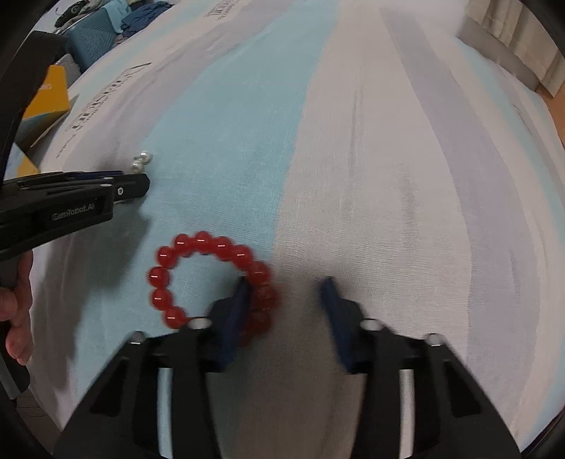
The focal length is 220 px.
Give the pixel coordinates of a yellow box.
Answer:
(48, 94)

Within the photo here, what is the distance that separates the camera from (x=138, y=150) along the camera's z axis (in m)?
0.161

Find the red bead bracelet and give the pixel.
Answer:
[211,278]

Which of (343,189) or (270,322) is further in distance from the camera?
(343,189)

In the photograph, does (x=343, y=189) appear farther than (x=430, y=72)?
No

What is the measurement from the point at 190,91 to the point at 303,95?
135 mm

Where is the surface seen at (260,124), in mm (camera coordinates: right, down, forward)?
(-24, -91, 171)

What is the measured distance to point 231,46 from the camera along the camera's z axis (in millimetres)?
266

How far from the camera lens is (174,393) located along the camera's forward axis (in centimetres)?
4.3

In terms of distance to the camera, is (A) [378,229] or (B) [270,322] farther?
(A) [378,229]

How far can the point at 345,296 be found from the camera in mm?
115

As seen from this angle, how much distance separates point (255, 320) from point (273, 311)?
0.035 ft

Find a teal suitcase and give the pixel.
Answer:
(94, 38)

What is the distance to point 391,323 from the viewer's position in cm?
10.8

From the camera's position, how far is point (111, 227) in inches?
5.13

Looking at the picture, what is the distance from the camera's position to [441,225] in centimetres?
13.5

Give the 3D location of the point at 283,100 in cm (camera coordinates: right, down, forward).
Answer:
(-0.5, -12.9, 18.9)

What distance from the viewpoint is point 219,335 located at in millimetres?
74

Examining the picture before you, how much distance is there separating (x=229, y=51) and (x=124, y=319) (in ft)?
1.264

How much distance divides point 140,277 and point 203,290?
0.158 feet
